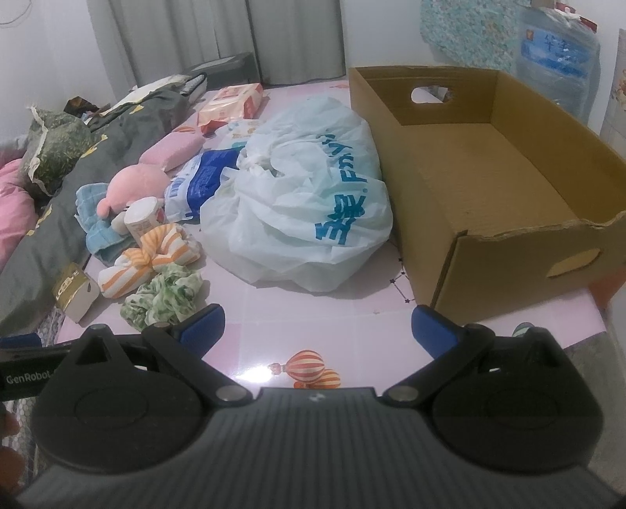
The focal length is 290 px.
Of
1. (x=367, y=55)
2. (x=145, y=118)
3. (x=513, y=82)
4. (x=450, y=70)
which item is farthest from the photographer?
(x=367, y=55)

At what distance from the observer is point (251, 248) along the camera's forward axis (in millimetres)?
252

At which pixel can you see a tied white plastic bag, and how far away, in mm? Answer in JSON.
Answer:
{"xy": [301, 204], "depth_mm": 231}

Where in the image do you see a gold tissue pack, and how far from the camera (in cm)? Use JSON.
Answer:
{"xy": [74, 292], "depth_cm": 24.0}

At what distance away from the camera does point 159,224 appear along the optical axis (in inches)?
12.37

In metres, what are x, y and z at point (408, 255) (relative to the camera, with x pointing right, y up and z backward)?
(0.081, -0.015, -0.264)

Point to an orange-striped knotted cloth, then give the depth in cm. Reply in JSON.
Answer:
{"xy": [149, 257], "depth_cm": 28.5}

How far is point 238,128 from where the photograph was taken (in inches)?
18.90

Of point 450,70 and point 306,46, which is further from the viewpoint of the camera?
point 306,46

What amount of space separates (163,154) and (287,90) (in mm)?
442

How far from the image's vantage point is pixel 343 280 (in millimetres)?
264

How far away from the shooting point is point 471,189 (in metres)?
0.359

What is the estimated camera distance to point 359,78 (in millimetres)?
356

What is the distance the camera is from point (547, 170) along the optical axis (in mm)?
345

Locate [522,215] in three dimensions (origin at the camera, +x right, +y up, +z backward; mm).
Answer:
(261, 31, -315)

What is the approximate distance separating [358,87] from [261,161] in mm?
183

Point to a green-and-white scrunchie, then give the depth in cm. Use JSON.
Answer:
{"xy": [162, 300], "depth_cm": 24.0}

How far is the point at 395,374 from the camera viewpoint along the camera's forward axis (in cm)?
21.7

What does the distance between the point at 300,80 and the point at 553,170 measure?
2.429 metres

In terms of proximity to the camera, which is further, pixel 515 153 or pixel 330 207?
pixel 515 153

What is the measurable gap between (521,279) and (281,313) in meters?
0.217

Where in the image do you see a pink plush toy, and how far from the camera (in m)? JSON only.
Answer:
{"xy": [131, 186], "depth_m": 0.336}

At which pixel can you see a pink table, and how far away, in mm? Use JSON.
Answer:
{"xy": [344, 317], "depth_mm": 257}
